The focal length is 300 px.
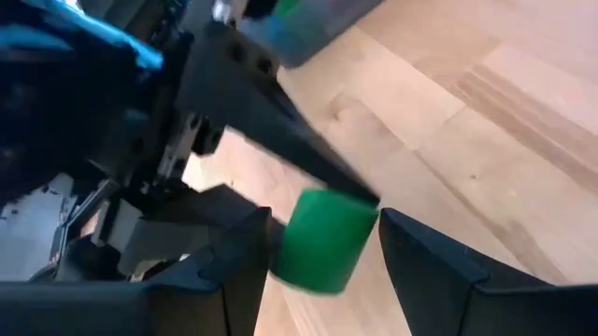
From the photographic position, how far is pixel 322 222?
101 mm

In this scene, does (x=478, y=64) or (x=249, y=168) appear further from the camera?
(x=249, y=168)

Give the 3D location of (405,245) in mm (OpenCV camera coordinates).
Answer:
(29, 20, 83)

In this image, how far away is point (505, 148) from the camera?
17.8cm

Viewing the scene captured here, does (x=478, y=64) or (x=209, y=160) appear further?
(x=209, y=160)

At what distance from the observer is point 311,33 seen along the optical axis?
1.021 ft

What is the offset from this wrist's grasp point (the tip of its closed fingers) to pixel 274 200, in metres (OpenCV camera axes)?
(-0.035, 0.008, 0.168)

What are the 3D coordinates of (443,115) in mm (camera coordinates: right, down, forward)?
(99, -39, 210)

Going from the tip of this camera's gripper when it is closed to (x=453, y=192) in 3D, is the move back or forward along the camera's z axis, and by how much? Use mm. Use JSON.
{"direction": "forward", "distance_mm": 77}

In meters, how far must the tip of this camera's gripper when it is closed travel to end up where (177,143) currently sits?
0.07

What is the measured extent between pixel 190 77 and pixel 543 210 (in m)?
0.18

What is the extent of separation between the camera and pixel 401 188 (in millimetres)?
208

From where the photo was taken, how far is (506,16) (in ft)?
0.69

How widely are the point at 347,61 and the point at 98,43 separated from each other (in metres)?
0.23

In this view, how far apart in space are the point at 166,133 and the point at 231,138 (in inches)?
9.59

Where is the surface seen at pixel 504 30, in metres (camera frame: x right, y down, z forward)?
(0.141, -0.098, 0.208)

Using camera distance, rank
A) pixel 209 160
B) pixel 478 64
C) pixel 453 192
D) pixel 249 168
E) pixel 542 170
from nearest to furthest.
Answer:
pixel 542 170, pixel 453 192, pixel 478 64, pixel 249 168, pixel 209 160

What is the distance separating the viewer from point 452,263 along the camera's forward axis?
64mm

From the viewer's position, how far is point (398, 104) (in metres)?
0.24

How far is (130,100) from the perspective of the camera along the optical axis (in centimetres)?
10.7

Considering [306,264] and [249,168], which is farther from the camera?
[249,168]

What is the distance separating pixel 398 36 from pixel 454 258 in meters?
0.25

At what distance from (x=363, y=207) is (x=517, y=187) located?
0.12m

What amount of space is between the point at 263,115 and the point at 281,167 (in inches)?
7.38

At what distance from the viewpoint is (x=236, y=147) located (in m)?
0.35

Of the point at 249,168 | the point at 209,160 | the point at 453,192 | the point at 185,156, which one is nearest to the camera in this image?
the point at 185,156

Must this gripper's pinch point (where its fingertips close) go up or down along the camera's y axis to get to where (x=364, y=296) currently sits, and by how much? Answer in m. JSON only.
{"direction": "down", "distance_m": 0.061}
